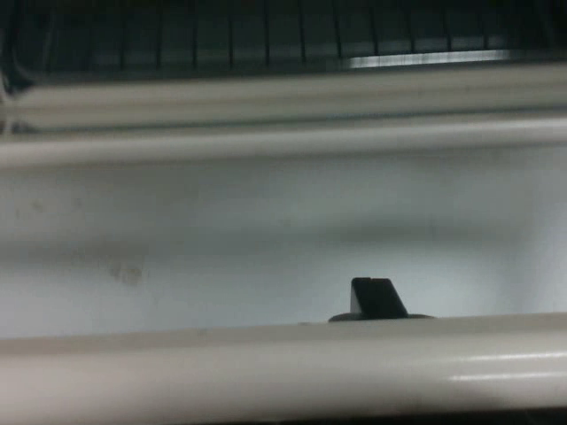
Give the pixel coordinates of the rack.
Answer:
[267,35]

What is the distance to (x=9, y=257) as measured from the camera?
0.327 metres

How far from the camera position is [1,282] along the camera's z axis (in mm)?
321
